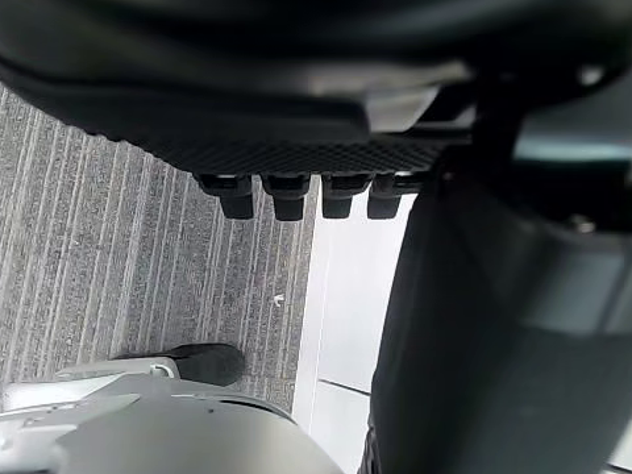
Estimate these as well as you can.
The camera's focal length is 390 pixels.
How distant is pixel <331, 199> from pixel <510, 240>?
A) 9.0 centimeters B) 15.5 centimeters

A

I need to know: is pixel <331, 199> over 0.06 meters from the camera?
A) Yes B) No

A

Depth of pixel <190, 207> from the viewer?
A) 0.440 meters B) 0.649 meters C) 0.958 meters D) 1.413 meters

B

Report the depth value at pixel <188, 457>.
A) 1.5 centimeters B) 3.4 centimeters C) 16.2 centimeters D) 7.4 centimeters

D

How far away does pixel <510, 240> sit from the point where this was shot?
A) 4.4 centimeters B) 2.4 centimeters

A

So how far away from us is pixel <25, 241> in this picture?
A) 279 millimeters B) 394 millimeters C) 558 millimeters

C

